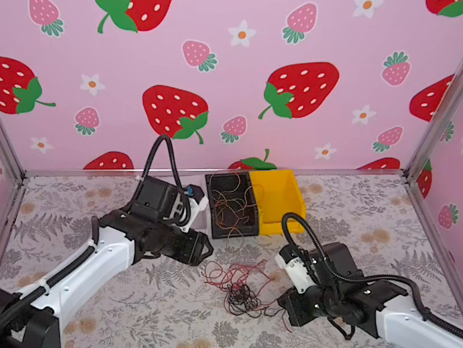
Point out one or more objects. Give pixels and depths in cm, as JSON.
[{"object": "black plastic storage bin", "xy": [243, 201], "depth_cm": 109.8}]
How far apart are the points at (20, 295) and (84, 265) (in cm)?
8.9
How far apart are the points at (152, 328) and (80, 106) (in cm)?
60.6
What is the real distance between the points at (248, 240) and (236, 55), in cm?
45.7
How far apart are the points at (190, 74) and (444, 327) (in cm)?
77.2
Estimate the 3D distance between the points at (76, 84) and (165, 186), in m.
0.514
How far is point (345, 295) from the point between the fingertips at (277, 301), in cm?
22.0
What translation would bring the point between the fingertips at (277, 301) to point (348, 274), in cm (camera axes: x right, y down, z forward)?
7.6, -8.4, -19.6
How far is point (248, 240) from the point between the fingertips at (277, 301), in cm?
23.2
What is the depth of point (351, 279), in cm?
67.8
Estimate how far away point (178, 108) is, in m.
1.111
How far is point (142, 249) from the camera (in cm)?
64.6
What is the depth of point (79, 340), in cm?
91.5
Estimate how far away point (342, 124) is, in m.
1.149
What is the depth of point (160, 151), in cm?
71.8
